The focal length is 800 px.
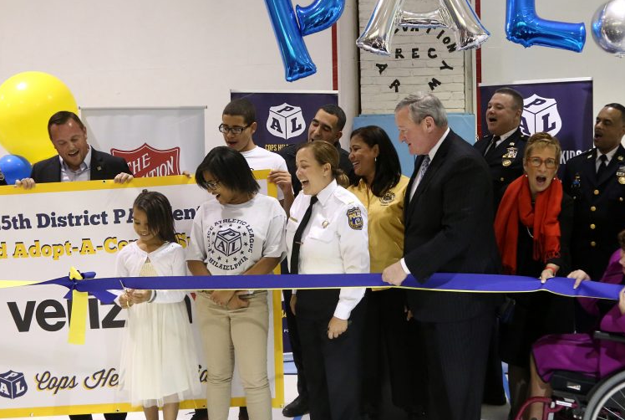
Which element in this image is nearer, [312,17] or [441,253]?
[441,253]

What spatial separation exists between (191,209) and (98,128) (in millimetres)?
2509

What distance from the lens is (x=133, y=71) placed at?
805cm

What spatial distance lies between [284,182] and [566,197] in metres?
1.51

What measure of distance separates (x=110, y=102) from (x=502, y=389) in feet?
16.4

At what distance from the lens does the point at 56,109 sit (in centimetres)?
594

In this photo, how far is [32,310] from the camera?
4473 mm

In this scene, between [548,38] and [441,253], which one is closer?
[441,253]

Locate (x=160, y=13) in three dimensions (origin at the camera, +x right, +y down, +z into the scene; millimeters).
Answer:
(-1499, -1941, 7980)

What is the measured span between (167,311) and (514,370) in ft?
6.17

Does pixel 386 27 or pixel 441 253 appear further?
pixel 386 27

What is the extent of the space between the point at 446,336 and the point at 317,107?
3.33 m

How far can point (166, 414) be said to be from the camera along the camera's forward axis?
420 centimetres

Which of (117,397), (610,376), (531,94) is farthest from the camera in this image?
(531,94)

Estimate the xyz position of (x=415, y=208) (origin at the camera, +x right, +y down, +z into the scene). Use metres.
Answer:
(0.48, -0.01, 3.73)

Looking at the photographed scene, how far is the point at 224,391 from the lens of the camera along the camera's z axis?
412 centimetres

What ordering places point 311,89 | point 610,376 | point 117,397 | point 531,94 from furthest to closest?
point 311,89 → point 531,94 → point 117,397 → point 610,376

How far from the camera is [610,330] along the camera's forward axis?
11.6 feet

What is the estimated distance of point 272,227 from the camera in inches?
160

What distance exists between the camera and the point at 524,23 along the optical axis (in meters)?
4.69

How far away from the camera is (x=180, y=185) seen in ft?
14.3

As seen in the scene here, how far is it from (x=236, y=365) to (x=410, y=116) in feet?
5.59

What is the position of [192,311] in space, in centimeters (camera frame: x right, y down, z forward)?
(-66, 56, 441)
